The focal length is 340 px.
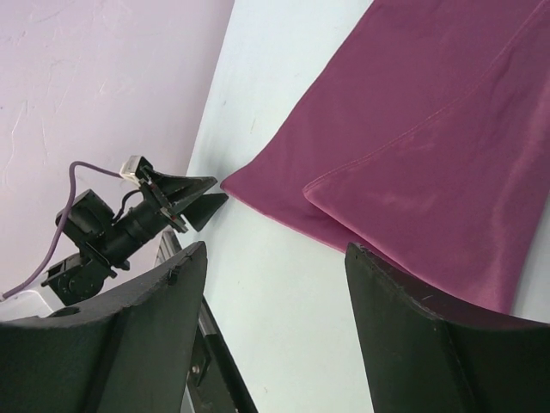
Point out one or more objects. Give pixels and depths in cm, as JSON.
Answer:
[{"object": "napkin", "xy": [430, 129], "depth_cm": 27.8}]

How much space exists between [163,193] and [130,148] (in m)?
0.272

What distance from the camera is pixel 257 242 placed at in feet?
1.588

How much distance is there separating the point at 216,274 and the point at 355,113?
1.207 ft

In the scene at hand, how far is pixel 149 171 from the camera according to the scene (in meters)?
0.545

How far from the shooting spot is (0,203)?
2.163ft

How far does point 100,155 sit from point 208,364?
18.83 inches

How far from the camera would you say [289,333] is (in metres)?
0.397

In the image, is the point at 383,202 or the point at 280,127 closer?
the point at 383,202

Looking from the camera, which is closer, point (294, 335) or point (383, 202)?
point (383, 202)

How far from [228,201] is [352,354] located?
34.3cm

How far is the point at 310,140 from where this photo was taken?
40.8cm

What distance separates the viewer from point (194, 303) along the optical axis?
4.92 inches

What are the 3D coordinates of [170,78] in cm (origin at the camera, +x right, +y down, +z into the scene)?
(-22.7, -26.0, 70.6)

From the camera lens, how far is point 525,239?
0.209 metres

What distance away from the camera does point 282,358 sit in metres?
0.400

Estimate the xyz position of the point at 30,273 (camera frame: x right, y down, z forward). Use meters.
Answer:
(-0.556, 0.161, 0.741)

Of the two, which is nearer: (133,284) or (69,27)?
(133,284)
